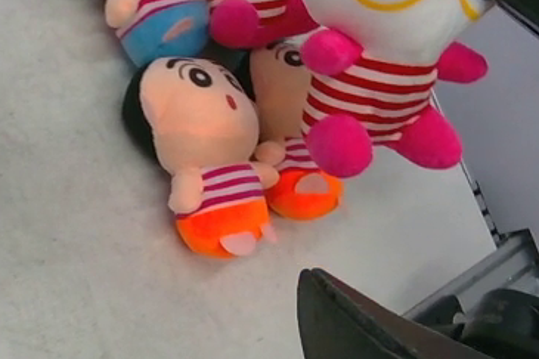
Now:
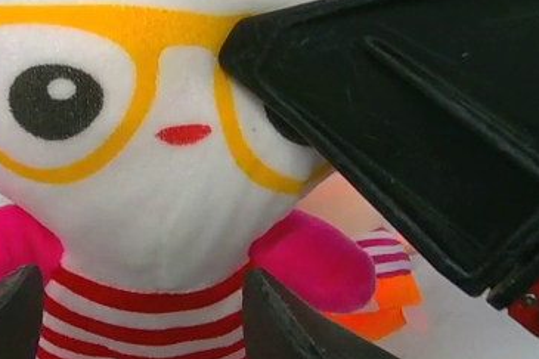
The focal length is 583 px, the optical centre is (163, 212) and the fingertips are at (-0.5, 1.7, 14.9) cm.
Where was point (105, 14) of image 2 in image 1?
out of view
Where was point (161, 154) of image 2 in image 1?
out of view
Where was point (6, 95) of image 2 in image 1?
out of view
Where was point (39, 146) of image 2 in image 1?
out of view
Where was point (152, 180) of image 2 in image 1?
[432, 10]
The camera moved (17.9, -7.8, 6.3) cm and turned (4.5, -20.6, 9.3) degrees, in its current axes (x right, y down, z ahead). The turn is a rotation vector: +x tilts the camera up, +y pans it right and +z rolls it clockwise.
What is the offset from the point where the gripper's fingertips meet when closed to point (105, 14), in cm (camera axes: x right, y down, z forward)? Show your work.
Same point in image 1: out of view, so can't triangulate
Depth ≈ 13.0 cm
Right of the camera = (x - centre x) × depth / focal length = (105 - 163) × 13.0 / 583 = -1.3 cm
Down from the camera = (y - centre y) × depth / focal length = (14 - 212) × 13.0 / 583 = -4.4 cm
From the fingertips = (right, down, depth) - fingertips = (-1.3, -4.4, 13.0) - (-0.5, 1.7, 14.9) = (-0.8, -6.1, -1.9) cm
Between the fingers? no
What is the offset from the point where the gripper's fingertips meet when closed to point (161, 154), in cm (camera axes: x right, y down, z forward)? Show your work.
Same point in image 1: out of view, so can't triangulate
Depth ≈ 14.1 cm
Right of the camera = (x - centre x) × depth / focal length = (161 - 163) × 14.1 / 583 = 0.0 cm
Down from the camera = (y - centre y) × depth / focal length = (154 - 212) × 14.1 / 583 = -1.4 cm
From the fingertips = (right, down, depth) - fingertips = (0.0, -1.4, 14.1) - (-0.5, 1.7, 14.9) = (0.5, -3.1, -0.8) cm
Between the fingers? no
